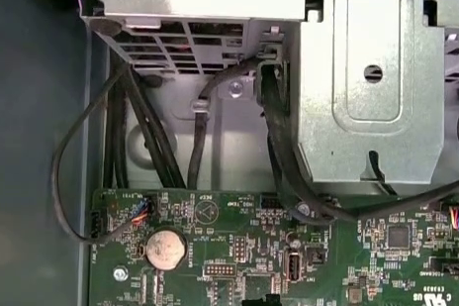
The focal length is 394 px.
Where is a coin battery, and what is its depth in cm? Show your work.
Position in the image: (164, 250)
Opposite edges: (152, 265), (176, 233)
Apparent size = √((176 − 152)² + (265 − 233)²) = 40 px
True size ≈ 2.1 cm
Depth = focal length × true size ÷ apparent size = 394 × 2.1 ÷ 40 = 20.7 cm
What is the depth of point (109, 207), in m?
0.20
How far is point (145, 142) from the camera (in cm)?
21.7
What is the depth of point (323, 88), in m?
0.13
